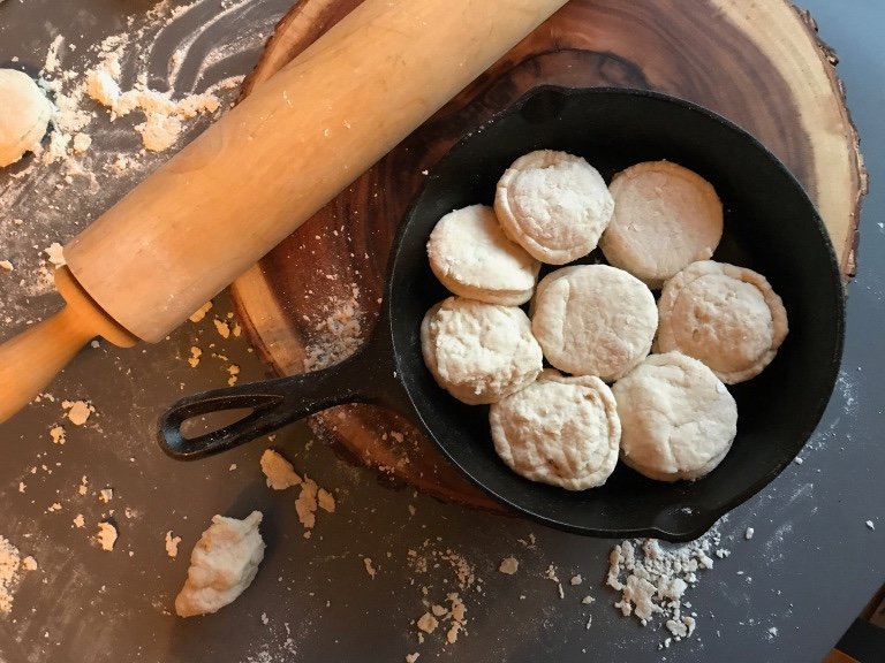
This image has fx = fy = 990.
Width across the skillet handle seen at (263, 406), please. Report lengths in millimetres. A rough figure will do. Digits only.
28

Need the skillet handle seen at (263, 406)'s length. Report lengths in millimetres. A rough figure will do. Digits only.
117

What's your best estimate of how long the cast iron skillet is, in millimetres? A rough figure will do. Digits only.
397

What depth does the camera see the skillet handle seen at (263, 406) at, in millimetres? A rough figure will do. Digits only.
548

